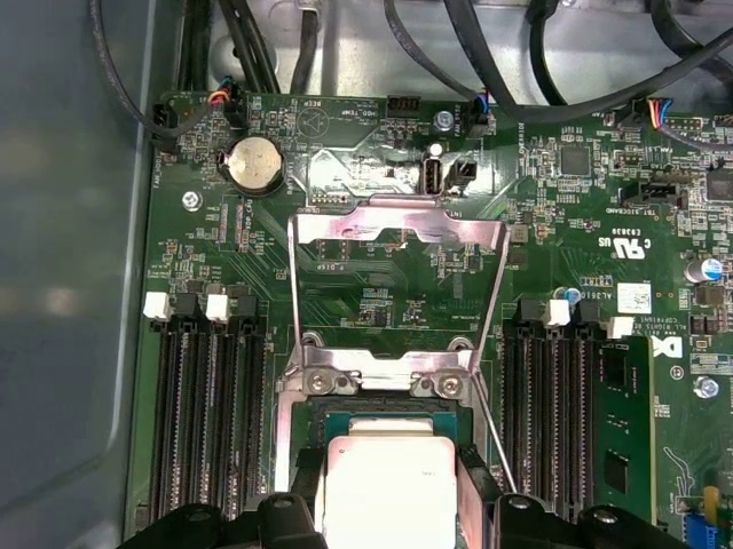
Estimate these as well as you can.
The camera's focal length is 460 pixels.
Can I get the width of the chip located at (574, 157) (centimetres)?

1.1

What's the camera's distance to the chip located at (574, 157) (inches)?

6.9

